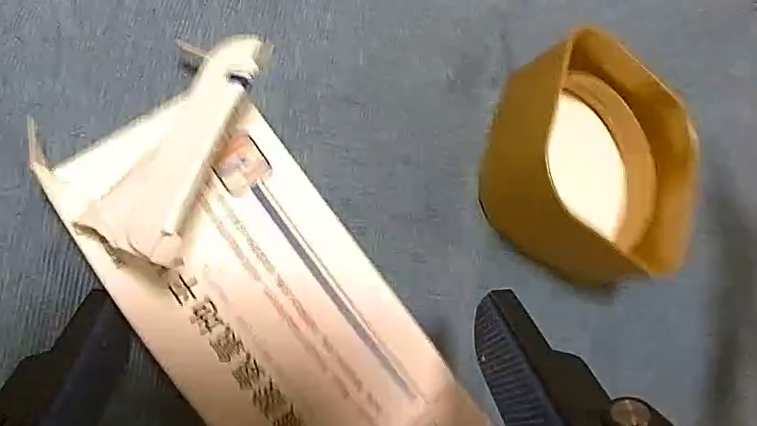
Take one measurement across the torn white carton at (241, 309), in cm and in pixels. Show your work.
Actual size ≈ 5.3 cm
Endpoints: (156, 360), (355, 242)
Size in pixels = √((355 - 156)² + (360 - 242)²) = 231 px
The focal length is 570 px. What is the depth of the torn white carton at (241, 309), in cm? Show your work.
Depth = focal length · actual size / size in pixels = 570 · 5.3 / 231 = 13.1 cm
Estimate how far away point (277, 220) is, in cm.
12.6
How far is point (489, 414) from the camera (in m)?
0.139
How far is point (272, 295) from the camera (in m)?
0.122
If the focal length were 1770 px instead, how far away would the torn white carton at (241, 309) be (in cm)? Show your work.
Depth = focal length · actual size / size in pixels = 1770 · 5.3 / 231 = 40.6 cm
